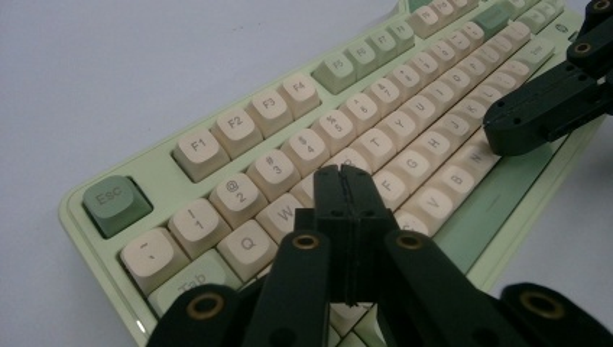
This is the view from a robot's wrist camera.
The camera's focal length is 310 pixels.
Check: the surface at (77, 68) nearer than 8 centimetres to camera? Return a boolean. false
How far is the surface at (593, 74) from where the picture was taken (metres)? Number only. 0.128
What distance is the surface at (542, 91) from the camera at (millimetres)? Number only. 129
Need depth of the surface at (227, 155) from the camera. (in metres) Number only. 0.139
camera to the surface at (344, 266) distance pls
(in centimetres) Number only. 7.6
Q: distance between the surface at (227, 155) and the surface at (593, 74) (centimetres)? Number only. 15.6
